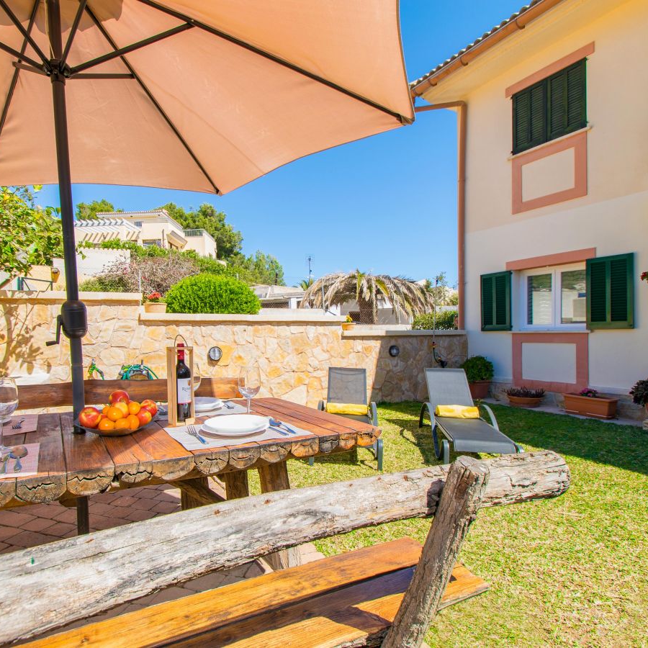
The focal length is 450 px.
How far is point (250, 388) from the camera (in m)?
2.270
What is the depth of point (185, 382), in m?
2.070
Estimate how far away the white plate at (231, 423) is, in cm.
188.2
